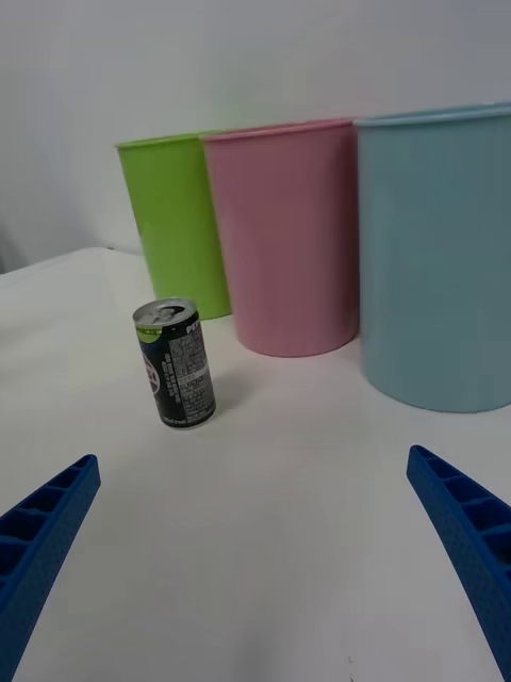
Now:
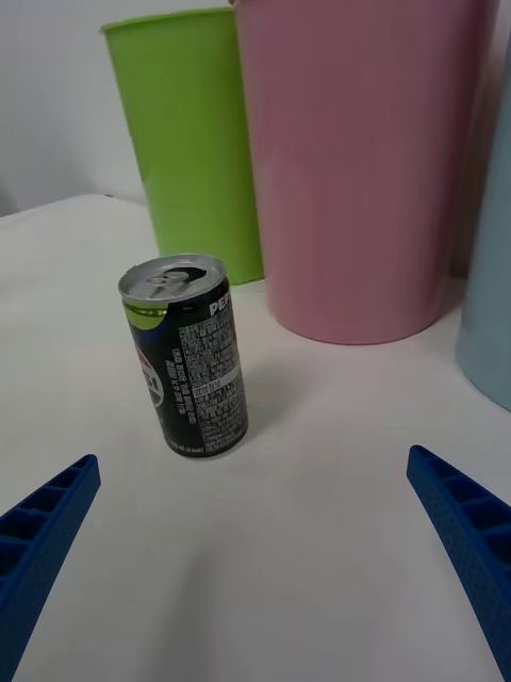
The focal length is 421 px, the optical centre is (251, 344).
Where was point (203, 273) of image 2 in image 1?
[183, 309]
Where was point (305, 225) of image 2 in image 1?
[253, 276]
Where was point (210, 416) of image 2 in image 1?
[189, 397]
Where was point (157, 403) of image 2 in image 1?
[155, 391]
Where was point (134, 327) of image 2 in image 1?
[142, 342]
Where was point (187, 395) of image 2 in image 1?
[174, 383]
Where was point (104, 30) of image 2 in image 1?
[117, 147]
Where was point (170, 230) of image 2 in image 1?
[163, 279]
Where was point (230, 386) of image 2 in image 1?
[201, 378]
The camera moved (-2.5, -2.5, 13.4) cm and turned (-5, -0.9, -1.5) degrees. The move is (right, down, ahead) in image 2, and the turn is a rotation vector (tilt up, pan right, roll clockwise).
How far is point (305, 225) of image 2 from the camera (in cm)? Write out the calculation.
Same point in image 1: (253, 276)
Lens distortion: small
With the camera's turn undone = (253, 276) rotated by (5, 0.9, 1.5) degrees = (262, 238)
Shift in x = 262 - 305 = -43 px
Pixels from centre = 262 - 251 = 11 px
Depth = (focal length * move right - pixels from centre * move ahead) / shift = (421 * (-2.5) - 11 * 13.4) / (-43) = (-1052.5 - 147.4) / (-43) = -1199.9 / (-43) = 27.9 cm
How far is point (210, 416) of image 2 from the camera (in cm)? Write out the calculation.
Same point in image 1: (189, 397)
Lens distortion: small
With the camera's turn undone = (189, 397) rotated by (5, 0.9, 1.5) degrees = (195, 358)
Shift in y = 358 - 416 = -58 px
Pixels from centre = 358 - 344 = 14 px
Depth = (focal length * move down - pixels from centre * move ahead) / shift = (421 * (-2.5) - 14 * 13.4) / (-58) = (-1052.5 - 187.6) / (-58) = -1240.1 / (-58) = 21.4 cm
